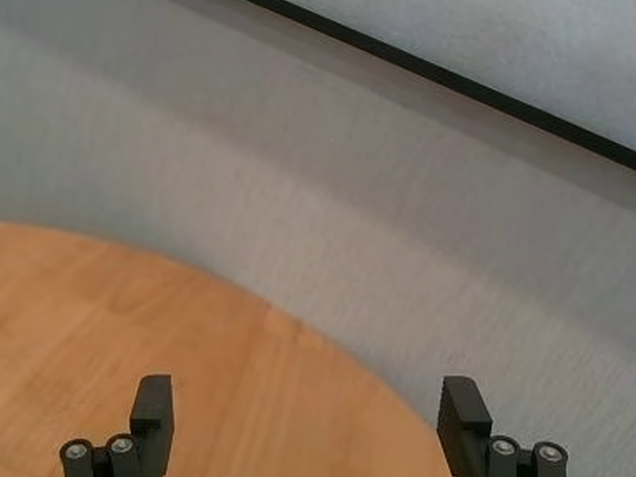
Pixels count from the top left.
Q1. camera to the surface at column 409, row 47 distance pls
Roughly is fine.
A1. The depth of the surface at column 409, row 47 is 18 in.

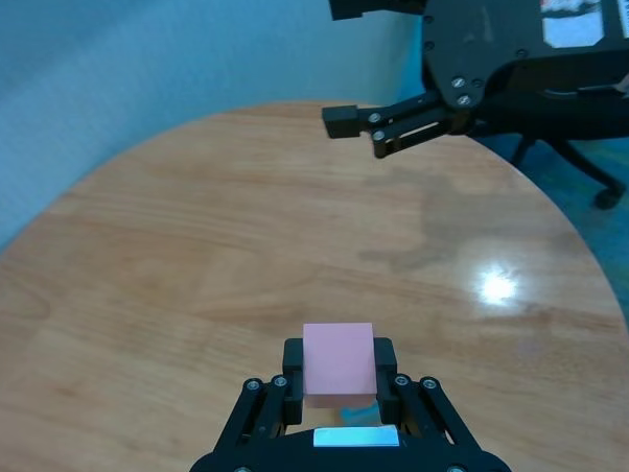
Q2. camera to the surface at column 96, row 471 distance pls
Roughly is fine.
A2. The depth of the surface at column 96, row 471 is 11 in.

